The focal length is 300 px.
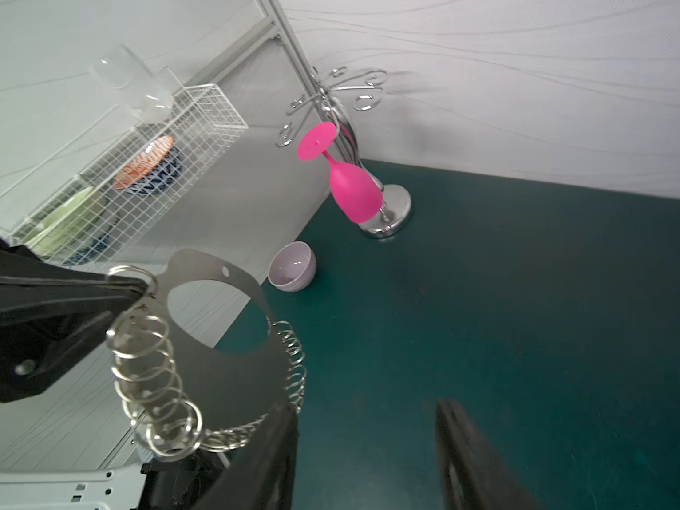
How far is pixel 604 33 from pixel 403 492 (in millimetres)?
662

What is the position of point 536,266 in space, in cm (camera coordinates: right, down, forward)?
(34.8, 1.9, 50.2)

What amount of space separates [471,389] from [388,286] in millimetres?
238

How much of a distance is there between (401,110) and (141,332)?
2.378ft

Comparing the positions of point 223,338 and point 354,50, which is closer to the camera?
point 354,50

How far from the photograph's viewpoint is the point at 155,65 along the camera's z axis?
0.616 meters

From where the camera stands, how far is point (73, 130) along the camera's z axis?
562 millimetres

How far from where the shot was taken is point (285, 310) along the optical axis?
2.366 feet

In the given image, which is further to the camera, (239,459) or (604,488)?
(604,488)

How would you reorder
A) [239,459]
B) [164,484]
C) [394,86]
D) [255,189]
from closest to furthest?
[239,459] < [164,484] < [394,86] < [255,189]

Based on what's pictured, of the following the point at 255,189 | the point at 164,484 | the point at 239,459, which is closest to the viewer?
the point at 239,459

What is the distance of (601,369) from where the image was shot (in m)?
0.385

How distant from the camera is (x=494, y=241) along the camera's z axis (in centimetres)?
56.6

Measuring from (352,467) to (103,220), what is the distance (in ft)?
1.784

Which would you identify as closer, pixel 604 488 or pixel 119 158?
pixel 604 488

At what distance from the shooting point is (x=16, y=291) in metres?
0.157

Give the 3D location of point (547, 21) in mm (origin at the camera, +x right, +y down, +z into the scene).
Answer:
(313, -329, 417)

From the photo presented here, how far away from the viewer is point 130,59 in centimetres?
48.7

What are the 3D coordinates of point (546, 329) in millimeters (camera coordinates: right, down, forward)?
(320, 107, 442)

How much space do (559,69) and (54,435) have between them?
3.779 feet

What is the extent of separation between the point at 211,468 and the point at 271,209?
577mm

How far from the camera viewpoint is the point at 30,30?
50.1 cm

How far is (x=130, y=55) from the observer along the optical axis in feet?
1.586
